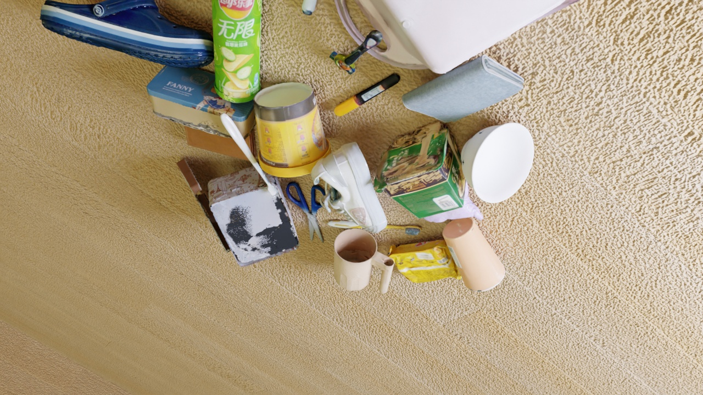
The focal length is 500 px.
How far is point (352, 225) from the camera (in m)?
0.960
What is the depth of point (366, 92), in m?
0.757
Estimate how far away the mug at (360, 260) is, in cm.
100.0
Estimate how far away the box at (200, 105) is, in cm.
82.2
